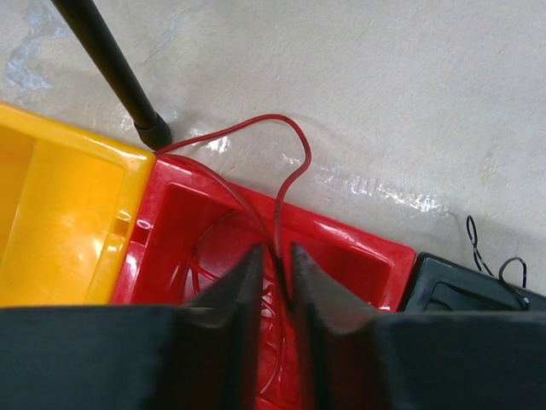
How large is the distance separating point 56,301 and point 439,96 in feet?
0.954

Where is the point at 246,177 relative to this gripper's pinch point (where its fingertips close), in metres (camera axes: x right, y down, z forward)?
(-0.020, -0.039, 0.071)

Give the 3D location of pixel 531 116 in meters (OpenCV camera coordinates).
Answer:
(0.161, -0.060, 0.211)

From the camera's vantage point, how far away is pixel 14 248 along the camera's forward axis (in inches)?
8.91

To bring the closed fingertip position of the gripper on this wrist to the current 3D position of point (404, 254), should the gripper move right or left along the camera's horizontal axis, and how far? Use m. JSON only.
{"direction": "right", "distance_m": 0.055}

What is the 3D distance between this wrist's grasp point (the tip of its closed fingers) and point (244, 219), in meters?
0.074

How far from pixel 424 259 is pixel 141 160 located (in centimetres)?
12.8

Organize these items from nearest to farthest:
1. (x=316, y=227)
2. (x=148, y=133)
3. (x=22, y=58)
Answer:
(x=316, y=227) < (x=148, y=133) < (x=22, y=58)

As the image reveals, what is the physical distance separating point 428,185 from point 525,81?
3.48 inches

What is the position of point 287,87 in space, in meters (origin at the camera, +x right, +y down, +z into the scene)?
(0.005, -0.079, 0.215)

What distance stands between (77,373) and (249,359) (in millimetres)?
50

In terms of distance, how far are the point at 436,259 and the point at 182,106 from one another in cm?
17.5

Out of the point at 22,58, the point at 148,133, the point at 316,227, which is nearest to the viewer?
the point at 316,227

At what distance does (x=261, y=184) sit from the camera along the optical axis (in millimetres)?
221

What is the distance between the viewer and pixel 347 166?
8.57 inches

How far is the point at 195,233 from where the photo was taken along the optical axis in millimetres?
213

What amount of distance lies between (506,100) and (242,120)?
0.169 m

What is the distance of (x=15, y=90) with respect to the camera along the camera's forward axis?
0.221 metres

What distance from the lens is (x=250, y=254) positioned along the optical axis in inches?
4.90

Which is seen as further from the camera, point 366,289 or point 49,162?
point 49,162

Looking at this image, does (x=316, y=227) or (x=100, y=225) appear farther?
(x=100, y=225)

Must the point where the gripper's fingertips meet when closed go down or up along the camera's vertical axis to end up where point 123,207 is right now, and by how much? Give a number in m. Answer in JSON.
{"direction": "up", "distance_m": 0.019}

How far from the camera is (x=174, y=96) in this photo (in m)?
0.218

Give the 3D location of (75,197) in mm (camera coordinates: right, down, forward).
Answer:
(-137, -8, 223)

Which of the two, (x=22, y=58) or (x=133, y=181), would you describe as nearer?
(x=133, y=181)

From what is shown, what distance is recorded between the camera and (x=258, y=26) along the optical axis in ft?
0.698

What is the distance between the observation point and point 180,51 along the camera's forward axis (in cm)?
21.6
